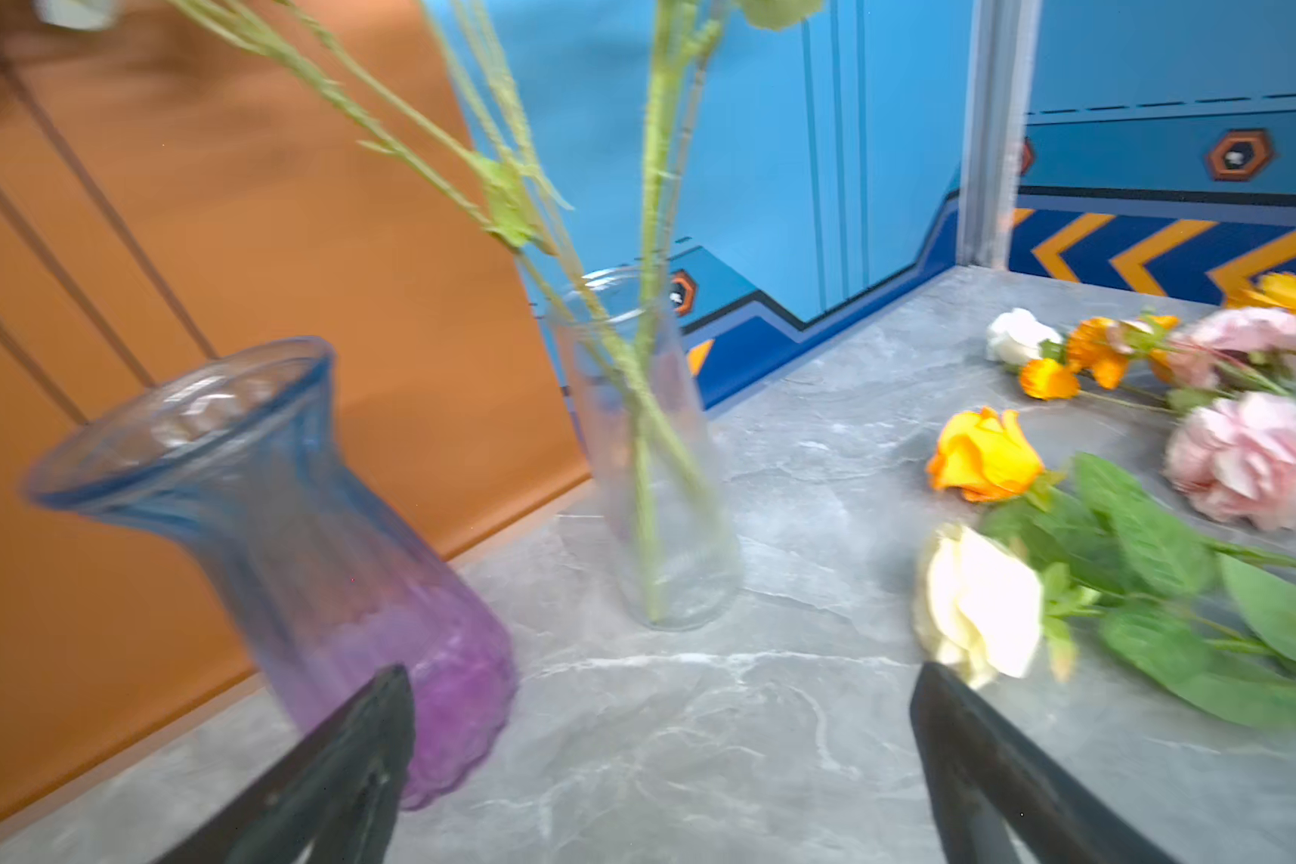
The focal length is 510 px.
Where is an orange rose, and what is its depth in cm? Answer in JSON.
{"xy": [987, 459], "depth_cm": 32.6}
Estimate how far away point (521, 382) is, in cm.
43.8
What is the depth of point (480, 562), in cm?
41.6
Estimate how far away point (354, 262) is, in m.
0.347
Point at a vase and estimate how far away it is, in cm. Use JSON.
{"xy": [211, 462], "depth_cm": 17.2}
